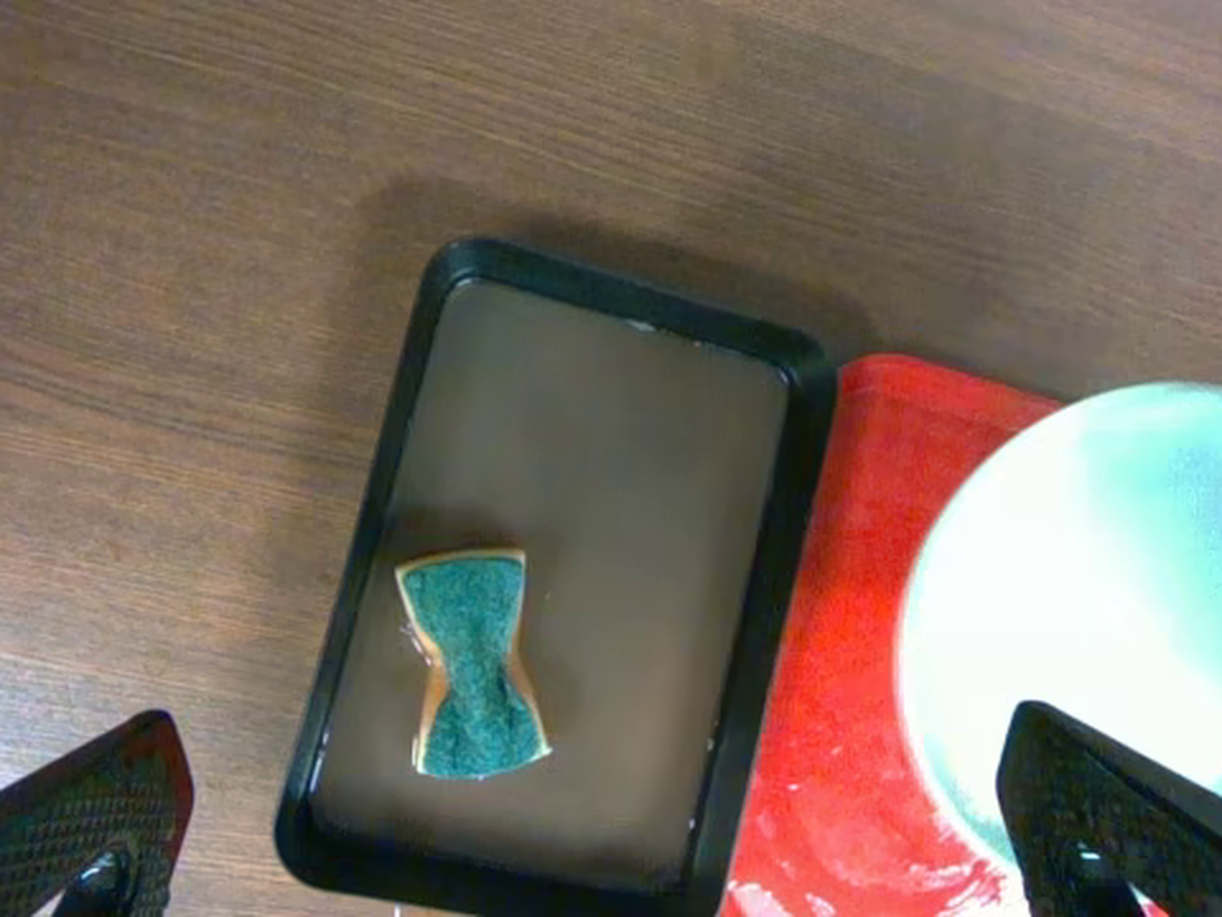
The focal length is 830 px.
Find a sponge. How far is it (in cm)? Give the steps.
Pixel: (482, 737)
Edges: (454, 552), (483, 775)
Span in pixels = √((483 - 454)² + (775 - 552)²) = 225 px
Physical span ≈ 9.3 cm
Distance from the camera = focal length × physical span / span in pixels = 830 × 9.3 / 225 = 34.3 cm
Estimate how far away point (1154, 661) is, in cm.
30.9
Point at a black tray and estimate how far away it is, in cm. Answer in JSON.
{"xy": [352, 864], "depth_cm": 34.0}
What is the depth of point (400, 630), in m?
0.366
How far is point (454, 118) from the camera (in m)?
0.390
